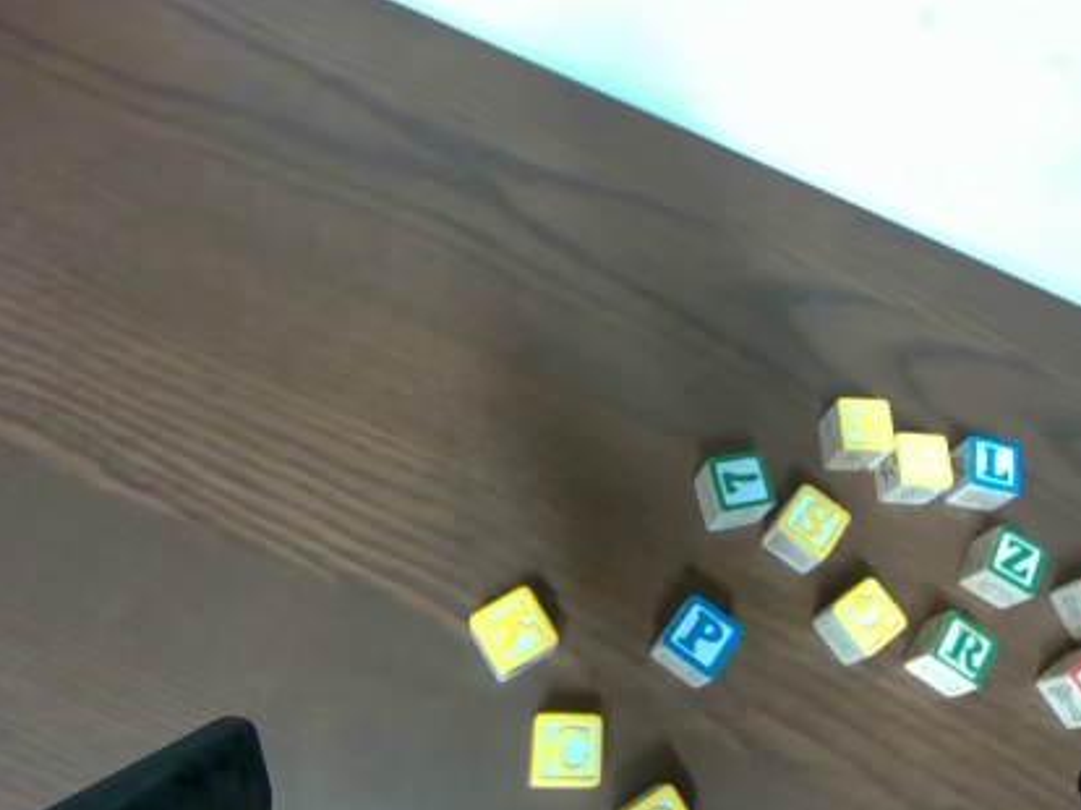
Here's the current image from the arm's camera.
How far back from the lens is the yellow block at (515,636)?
0.380m

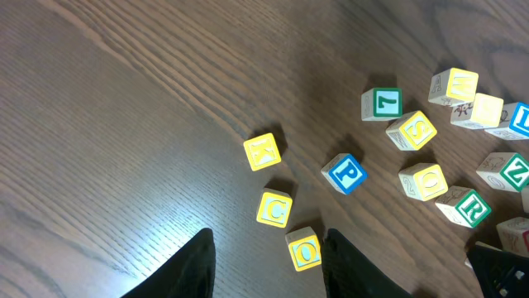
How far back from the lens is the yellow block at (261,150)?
0.261m

